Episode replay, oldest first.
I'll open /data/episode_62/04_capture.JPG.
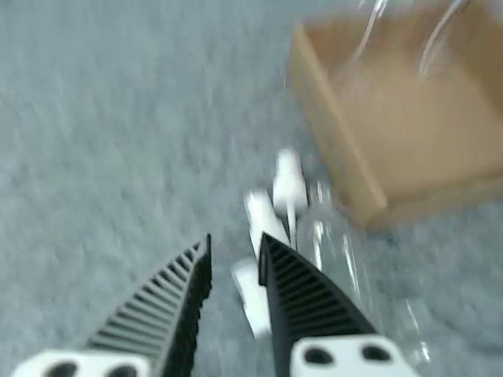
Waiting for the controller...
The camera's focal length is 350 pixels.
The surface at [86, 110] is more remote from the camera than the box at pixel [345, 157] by 5.9cm.
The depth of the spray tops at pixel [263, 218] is 24.0cm.
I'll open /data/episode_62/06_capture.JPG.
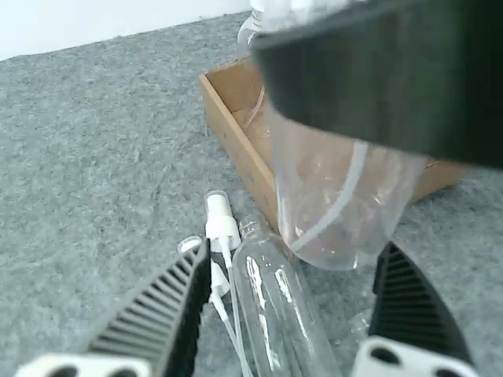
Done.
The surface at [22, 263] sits 24.7cm from the camera.
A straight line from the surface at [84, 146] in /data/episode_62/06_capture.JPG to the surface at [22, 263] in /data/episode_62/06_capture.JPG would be 10.5cm long.
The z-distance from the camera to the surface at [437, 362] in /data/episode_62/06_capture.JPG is 6.8cm.
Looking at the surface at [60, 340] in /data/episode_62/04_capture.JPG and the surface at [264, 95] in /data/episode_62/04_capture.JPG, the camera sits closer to the surface at [60, 340] in /data/episode_62/04_capture.JPG.
